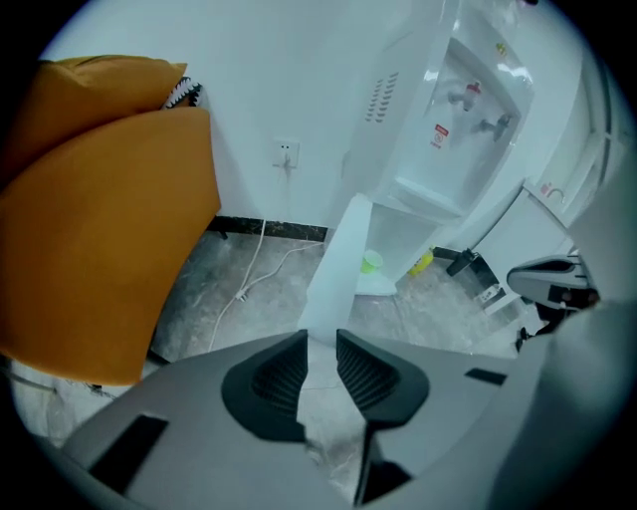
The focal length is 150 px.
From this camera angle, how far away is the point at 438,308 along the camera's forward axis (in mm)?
623

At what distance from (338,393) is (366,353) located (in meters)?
0.448

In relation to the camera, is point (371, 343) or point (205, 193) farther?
point (205, 193)

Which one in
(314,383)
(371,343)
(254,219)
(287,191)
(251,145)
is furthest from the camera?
(254,219)

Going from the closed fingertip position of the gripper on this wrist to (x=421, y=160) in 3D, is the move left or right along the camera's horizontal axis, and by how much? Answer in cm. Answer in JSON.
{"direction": "right", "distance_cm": 19.6}

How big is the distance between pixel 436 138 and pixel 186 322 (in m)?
0.811

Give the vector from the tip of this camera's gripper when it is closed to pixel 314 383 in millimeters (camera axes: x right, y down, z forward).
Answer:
(-22, 317, 246)

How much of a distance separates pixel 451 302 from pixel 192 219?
1.241 metres

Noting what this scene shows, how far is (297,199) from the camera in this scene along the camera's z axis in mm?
572

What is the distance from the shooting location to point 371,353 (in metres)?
0.068

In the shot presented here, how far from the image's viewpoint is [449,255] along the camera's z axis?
2.953 ft

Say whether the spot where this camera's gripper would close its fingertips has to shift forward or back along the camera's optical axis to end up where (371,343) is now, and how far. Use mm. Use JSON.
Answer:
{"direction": "back", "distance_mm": 30}

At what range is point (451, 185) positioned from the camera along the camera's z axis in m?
0.265

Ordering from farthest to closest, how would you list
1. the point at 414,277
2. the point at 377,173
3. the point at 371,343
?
1. the point at 414,277
2. the point at 377,173
3. the point at 371,343

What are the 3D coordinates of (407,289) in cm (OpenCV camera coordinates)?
(43.8, 16.5, 66.8)

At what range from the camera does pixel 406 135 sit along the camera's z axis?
0.608ft

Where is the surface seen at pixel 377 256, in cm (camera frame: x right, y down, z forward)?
(22.4, 0.2, 54.7)

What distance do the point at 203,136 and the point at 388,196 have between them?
1.847ft

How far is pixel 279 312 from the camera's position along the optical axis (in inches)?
18.98

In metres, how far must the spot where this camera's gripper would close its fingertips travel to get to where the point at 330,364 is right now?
0.407

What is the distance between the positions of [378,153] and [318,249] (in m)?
0.515

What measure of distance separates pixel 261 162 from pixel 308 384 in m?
0.723

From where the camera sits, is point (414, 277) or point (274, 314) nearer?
point (274, 314)

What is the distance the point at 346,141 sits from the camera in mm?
416

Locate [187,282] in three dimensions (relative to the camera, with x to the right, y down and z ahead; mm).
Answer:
(-500, 100, 460)

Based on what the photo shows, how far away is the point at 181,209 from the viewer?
320 mm

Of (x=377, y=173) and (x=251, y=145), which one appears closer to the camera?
(x=377, y=173)
